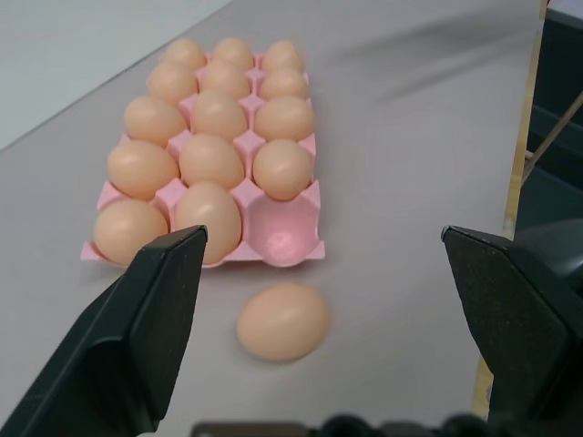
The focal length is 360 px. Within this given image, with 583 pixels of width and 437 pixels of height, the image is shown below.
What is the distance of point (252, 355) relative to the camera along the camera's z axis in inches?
7.36

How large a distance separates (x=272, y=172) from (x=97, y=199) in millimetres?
131

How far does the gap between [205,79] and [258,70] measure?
52 millimetres

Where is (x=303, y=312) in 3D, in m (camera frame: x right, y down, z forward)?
(0.006, 0.045, 0.175)

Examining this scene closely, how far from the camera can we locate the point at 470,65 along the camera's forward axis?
15.09 inches

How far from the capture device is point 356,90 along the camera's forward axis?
34.6cm

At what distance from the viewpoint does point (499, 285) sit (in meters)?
0.08

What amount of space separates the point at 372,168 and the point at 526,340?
0.726 ft

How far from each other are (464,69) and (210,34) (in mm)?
286

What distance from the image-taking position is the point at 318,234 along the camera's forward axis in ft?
0.72

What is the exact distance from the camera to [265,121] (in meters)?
0.25

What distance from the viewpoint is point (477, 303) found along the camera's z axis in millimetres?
86

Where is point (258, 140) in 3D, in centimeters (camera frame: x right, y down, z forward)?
(-2.3, -5.5, 24.7)

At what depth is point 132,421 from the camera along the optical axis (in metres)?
0.06

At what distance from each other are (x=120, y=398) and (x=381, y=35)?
460mm

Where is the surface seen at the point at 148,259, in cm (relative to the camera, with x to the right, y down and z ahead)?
(-2.9, 0.8, 7.3)

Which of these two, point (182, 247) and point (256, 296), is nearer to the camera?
point (182, 247)

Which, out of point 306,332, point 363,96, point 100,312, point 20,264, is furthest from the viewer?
point 363,96

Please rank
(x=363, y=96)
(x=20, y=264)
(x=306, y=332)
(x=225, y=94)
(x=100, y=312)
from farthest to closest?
1. (x=363, y=96)
2. (x=225, y=94)
3. (x=20, y=264)
4. (x=306, y=332)
5. (x=100, y=312)

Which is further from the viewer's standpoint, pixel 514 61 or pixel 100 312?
pixel 514 61

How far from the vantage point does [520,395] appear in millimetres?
69

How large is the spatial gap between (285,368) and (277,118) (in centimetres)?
16.0

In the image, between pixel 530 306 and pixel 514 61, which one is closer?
pixel 530 306
